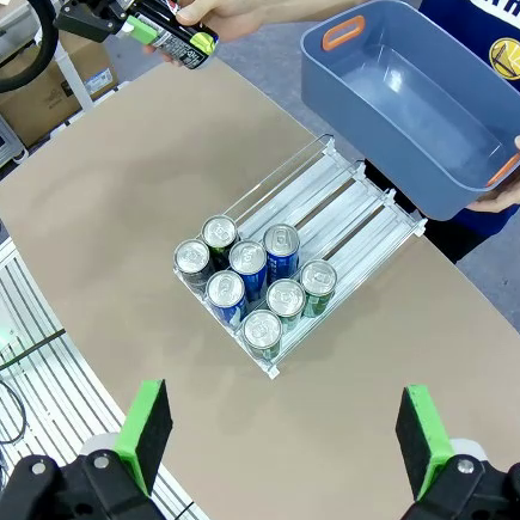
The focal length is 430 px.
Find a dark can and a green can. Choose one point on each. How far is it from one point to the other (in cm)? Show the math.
Dark can: at (281, 238), depth ≈ 59.7 cm
Green can: at (318, 274), depth ≈ 58.0 cm
Offset across the image ≈ 7.0 cm
Depth offset = 59.7 - 58.0 = 1.7 cm
Distance = √(offset across the image² + depth offset²) = √(7.0² + 1.7²) = 7.2 cm
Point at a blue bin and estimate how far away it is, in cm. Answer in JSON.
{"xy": [395, 84], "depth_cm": 56.4}
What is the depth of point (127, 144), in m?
0.819
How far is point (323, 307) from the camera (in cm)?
64.7
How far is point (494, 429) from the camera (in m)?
0.638
